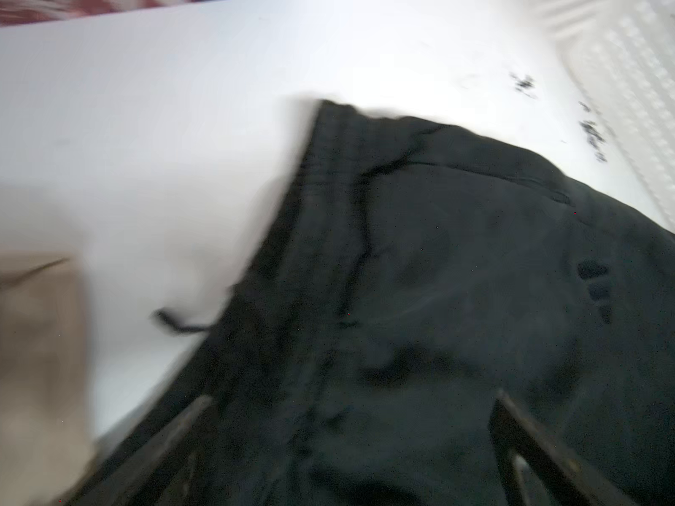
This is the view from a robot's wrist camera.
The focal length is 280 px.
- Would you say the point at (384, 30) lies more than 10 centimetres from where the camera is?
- yes
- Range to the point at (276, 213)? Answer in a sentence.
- Along the camera's viewing axis, the point at (276, 213) is 19.7 centimetres out.
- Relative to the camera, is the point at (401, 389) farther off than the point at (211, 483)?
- yes
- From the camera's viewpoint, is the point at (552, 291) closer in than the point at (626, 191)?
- yes
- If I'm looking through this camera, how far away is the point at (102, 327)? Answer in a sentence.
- The point at (102, 327) lies at roughly 16.4 centimetres from the camera.
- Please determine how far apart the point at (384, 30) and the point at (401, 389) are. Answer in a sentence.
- The Euclidean distance from the point at (384, 30) to the point at (401, 389) measures 28.0 centimetres.
